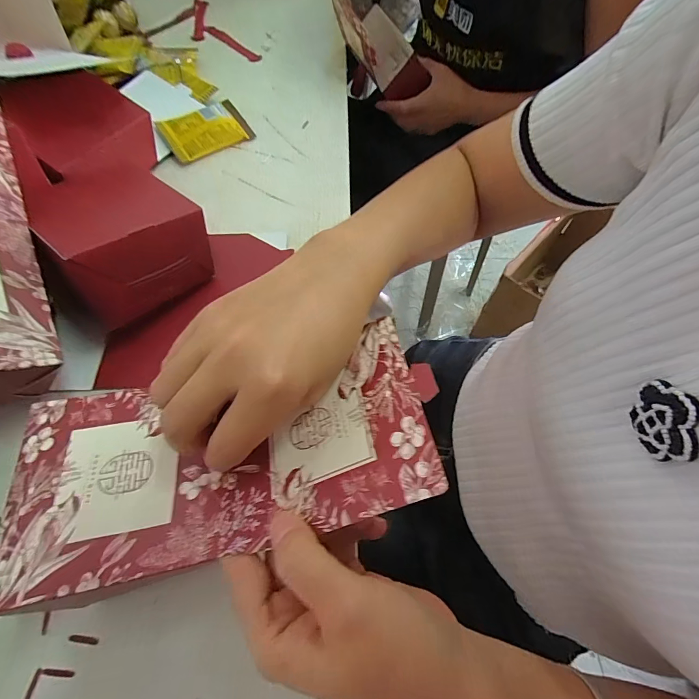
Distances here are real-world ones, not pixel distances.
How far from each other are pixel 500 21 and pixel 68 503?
0.739m

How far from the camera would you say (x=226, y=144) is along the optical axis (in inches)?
17.05

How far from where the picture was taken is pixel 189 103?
47.5cm

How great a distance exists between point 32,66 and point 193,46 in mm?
261

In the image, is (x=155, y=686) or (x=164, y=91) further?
(x=164, y=91)

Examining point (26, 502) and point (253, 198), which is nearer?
point (26, 502)

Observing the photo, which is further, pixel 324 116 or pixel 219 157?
pixel 324 116

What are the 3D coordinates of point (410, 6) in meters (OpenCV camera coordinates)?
(0.222, -1.251, 1.349)

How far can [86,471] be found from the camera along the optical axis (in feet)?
0.613

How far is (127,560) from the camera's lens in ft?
0.535

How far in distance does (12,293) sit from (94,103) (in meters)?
0.204

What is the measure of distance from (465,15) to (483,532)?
68.6 centimetres

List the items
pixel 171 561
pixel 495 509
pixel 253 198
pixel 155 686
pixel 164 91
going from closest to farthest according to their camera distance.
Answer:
pixel 171 561 → pixel 155 686 → pixel 495 509 → pixel 253 198 → pixel 164 91

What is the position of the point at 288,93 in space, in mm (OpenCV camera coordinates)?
(-81, -342, 493)

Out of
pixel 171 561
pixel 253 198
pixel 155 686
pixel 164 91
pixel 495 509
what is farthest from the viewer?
pixel 164 91

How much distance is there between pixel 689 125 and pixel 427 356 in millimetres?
342

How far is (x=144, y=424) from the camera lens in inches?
7.99

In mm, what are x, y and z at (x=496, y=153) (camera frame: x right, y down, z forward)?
(114, -152, 286)

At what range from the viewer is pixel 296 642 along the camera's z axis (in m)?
0.140

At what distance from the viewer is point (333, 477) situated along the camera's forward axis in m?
0.169

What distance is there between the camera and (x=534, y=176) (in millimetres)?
243

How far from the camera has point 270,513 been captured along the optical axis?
17.3cm

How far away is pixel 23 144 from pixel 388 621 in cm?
39.5
